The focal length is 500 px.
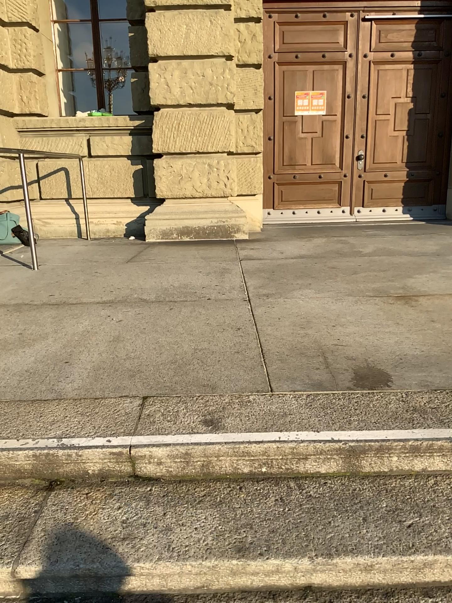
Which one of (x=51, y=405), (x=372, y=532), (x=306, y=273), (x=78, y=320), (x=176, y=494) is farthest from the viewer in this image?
(x=306, y=273)

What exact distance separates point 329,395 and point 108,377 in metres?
0.88

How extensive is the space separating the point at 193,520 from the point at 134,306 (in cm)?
180

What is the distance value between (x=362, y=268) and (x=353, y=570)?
9.27 feet

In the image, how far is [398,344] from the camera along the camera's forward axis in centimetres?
231

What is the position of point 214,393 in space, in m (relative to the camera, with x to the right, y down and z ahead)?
(-0.04, 0.37, 1.86)

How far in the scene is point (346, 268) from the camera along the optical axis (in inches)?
154

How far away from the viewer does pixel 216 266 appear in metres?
4.16

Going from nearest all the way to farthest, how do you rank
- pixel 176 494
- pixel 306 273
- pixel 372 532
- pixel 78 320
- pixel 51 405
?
pixel 372 532, pixel 176 494, pixel 51 405, pixel 78 320, pixel 306 273

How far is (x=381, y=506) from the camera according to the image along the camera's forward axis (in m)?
1.43

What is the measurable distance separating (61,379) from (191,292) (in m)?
1.45

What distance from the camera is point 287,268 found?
13.1ft

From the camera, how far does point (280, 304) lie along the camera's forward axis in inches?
119

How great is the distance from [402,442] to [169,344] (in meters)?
1.18

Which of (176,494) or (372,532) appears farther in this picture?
(176,494)

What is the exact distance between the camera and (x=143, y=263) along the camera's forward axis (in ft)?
14.2

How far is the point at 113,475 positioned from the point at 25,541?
32cm

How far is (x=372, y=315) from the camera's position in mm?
2738

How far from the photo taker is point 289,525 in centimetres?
137

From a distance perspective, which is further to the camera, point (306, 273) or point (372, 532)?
point (306, 273)

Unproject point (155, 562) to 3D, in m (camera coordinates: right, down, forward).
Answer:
(-0.18, 0.70, 1.31)

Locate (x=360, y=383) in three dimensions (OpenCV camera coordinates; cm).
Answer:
(52, 34, 191)

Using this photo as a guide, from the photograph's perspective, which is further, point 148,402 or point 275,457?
point 148,402
